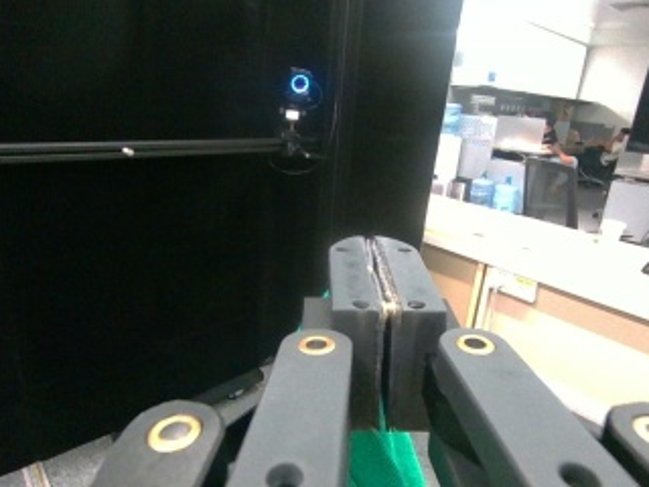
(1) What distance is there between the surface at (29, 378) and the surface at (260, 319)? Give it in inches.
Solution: About 29.4 in.
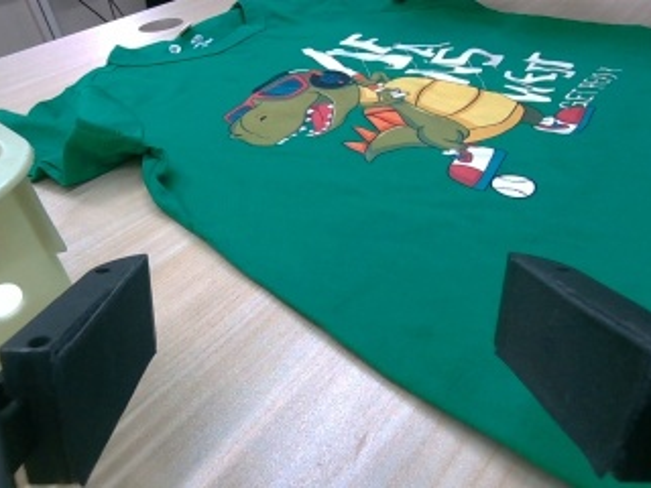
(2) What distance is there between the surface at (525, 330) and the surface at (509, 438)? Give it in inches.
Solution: About 1.8 in.
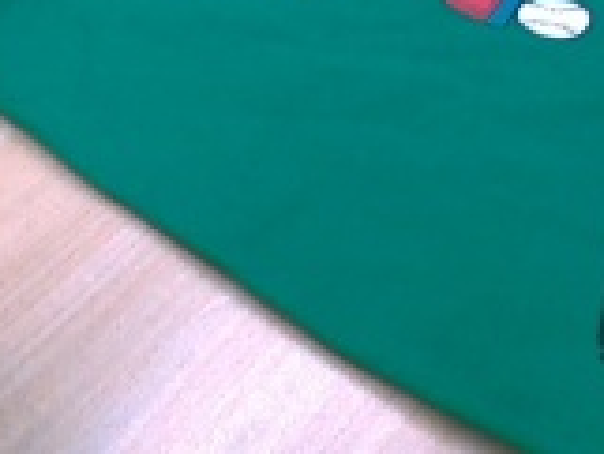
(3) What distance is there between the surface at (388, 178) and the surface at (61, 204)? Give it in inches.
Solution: About 2.9 in.
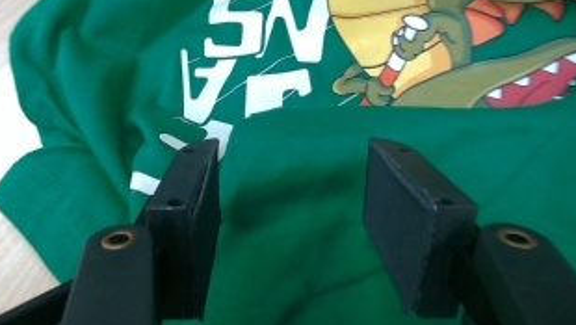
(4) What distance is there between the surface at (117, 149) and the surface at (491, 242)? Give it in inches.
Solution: About 5.0 in.
